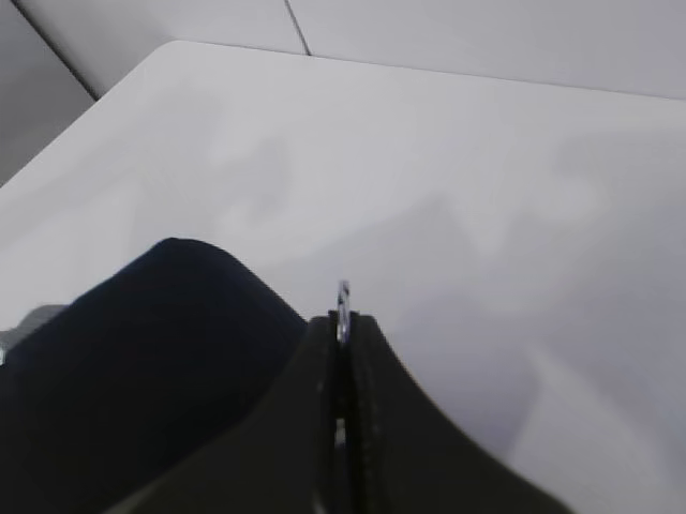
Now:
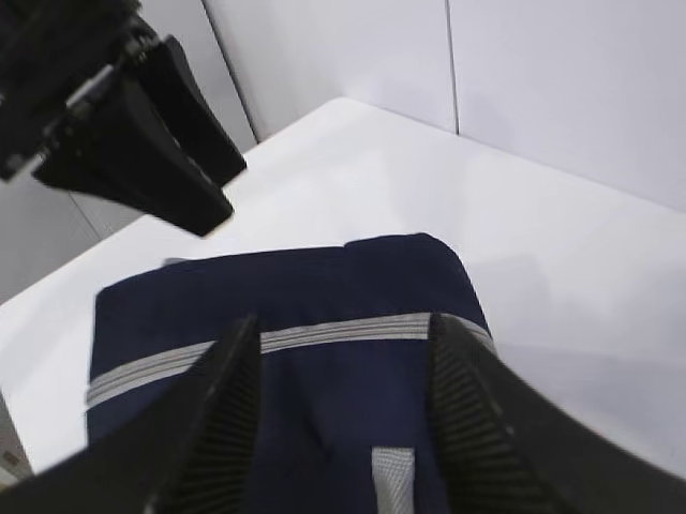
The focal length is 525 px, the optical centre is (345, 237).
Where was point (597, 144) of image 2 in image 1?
[465, 24]
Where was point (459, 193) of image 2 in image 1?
[317, 128]
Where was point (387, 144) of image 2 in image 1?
[228, 85]
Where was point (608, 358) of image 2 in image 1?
[522, 310]
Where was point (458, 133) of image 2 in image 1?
[309, 54]
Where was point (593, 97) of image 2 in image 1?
out of view
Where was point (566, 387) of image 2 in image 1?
[474, 364]
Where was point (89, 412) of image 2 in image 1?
out of view
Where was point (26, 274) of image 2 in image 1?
out of view
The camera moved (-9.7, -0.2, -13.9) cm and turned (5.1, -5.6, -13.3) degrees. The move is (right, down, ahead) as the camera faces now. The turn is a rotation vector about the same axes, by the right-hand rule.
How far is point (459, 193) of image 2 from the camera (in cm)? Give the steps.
Same point in image 1: (317, 128)
Lens distortion: small
Corrected for the turn = (317, 128) rotated by (-5.1, 5.6, 13.3) degrees = (388, 178)
Disparity in x = 388 - 459 = -71 px
Pixels from centre = 388 - 345 = 43 px
Depth = (focal length * move right - pixels from centre * move ahead) / disparity = (525 * (-9.7) - 43 * (-13.9)) / (-71) = (-5092.5 - (-597.7)) / (-71) = -4494.8 / (-71) = 63.3 cm
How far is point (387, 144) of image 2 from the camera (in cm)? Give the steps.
Same point in image 1: (228, 85)
Lens distortion: small
Corrected for the turn = (228, 85) rotated by (-5.1, 5.6, 13.3) degrees = (314, 120)
Disparity in x = 314 - 387 = -73 px
Pixels from centre = 314 - 345 = -31 px
Depth = (focal length * move right - pixels from centre * move ahead) / disparity = (525 * (-9.7) - (-31) * (-13.9)) / (-73) = (-5092.5 - 430.9) / (-73) = -5523.4 / (-73) = 75.7 cm
